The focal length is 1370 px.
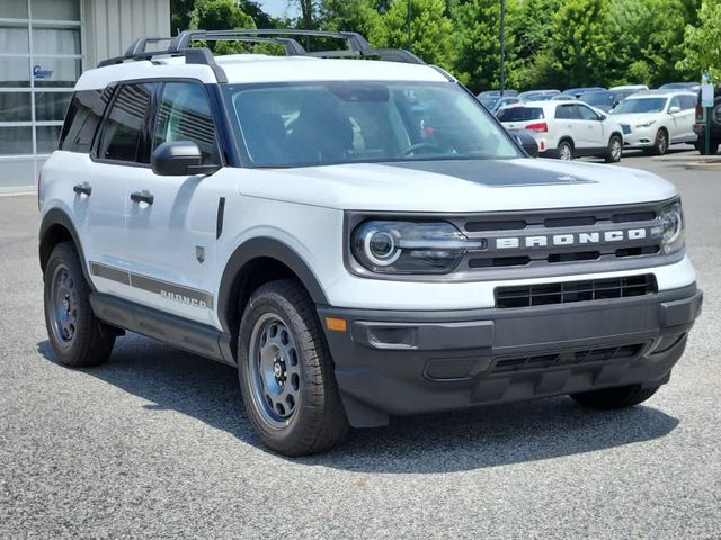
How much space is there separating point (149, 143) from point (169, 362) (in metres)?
1.68

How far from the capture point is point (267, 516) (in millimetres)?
5102

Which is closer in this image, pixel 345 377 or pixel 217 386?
pixel 345 377

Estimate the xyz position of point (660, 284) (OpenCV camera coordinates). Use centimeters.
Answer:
(130, 6, 594)

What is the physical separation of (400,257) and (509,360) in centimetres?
62

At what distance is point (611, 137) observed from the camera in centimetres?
3344

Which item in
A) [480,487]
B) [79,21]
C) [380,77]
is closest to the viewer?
[480,487]

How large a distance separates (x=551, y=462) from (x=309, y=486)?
3.49ft

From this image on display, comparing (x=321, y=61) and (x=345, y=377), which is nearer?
(x=345, y=377)

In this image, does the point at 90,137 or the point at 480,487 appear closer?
the point at 480,487

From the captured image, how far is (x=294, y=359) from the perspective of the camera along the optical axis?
5973 mm

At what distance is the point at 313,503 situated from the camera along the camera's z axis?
17.3ft

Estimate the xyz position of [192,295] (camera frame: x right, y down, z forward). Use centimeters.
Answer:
(-83, 12, 676)

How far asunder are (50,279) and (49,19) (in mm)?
18136

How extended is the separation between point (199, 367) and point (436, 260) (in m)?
3.16

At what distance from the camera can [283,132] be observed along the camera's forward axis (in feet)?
22.1

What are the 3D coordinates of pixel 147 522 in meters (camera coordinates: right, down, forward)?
(-0.79, 0.93, 5.07)

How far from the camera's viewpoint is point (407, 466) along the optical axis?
5.85 meters

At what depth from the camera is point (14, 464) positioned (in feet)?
19.6

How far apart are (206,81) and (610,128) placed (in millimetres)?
27429

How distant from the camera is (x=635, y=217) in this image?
5.98 meters

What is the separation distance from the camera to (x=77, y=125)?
8.59 meters

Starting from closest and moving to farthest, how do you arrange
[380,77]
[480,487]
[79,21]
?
[480,487]
[380,77]
[79,21]
